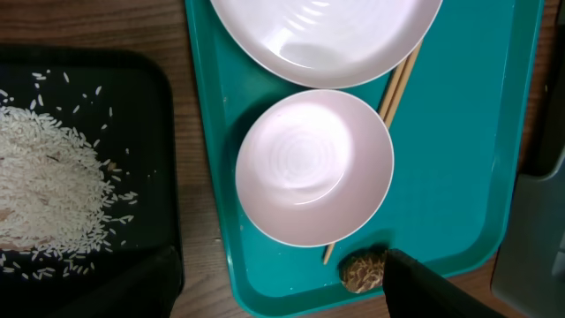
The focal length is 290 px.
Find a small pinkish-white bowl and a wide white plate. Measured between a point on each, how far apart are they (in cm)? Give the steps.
Small pinkish-white bowl: at (314, 166), depth: about 24.8 cm
Wide white plate: at (328, 43), depth: about 22.6 cm
Offset across the image: about 9.8 cm
Depth offset = 24.8 - 22.6 = 2.2 cm
Total distance = sqrt(offset across the image^2 + depth offset^2) = sqrt(9.8^2 + 2.2^2) = 10.0 cm
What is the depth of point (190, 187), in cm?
23.9
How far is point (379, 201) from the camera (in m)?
0.224
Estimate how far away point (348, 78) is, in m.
0.226
